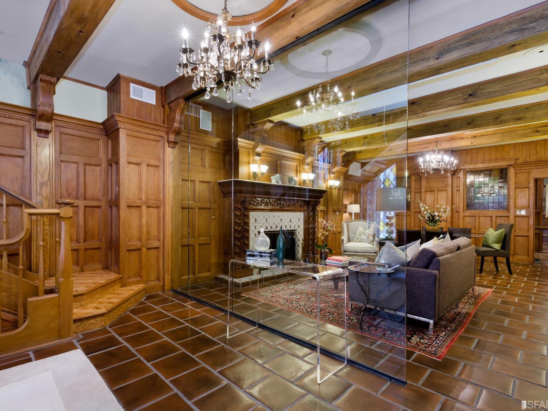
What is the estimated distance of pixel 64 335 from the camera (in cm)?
263

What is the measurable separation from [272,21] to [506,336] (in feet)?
12.6

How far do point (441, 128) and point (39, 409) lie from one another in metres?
7.14

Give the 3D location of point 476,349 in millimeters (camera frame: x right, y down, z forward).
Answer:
(1789, 1281, 2549)

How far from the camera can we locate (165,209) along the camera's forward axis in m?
4.21

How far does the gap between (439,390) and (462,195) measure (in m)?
7.51

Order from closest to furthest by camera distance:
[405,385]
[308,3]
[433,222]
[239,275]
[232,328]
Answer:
[405,385] → [308,3] → [232,328] → [239,275] → [433,222]

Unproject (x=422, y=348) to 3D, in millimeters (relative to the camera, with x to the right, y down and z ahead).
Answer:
(1333, 1284, 2567)

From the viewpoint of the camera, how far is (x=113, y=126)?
3.83m

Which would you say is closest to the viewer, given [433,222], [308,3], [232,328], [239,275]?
[308,3]

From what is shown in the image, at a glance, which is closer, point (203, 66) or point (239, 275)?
point (203, 66)

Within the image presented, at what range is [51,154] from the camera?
355cm

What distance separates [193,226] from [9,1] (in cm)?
308

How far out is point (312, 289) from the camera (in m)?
4.08

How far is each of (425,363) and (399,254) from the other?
0.98m

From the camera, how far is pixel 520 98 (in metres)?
4.84

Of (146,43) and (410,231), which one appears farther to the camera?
(410,231)

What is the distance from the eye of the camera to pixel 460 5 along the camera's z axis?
8.31 feet

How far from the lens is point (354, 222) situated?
2.75m

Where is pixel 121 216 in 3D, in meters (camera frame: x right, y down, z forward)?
(-2.08, 0.15, 3.76)

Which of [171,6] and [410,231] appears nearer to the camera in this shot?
[171,6]

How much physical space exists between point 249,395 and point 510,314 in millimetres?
3356

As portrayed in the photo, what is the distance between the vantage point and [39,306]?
2531 millimetres
